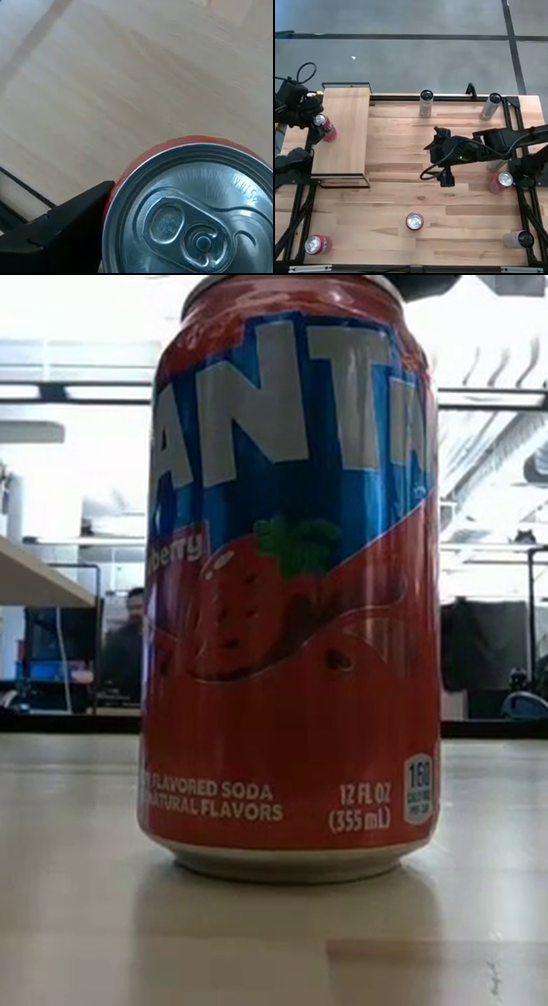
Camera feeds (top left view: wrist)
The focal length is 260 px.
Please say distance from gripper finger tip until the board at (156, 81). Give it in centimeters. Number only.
12.4
